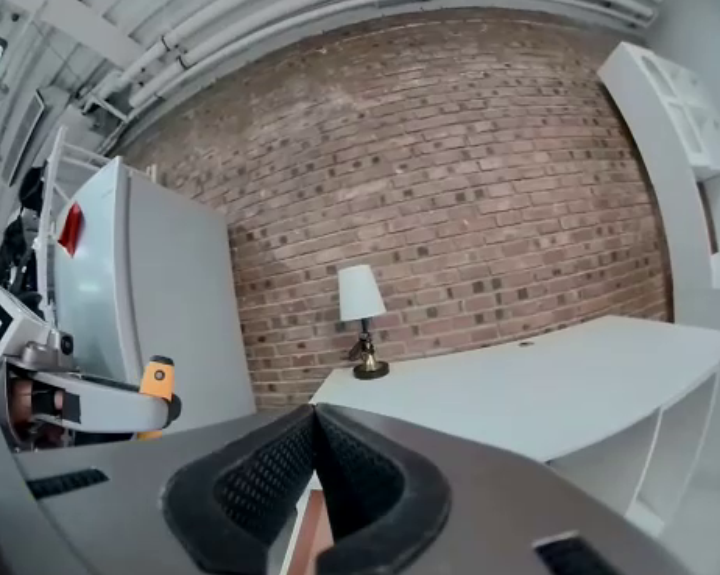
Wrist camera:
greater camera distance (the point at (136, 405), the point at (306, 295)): the point at (306, 295)
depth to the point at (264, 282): 1001mm
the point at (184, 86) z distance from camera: 1091mm
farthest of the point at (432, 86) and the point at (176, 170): the point at (176, 170)
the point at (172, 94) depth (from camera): 1097mm
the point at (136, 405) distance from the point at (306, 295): 877mm
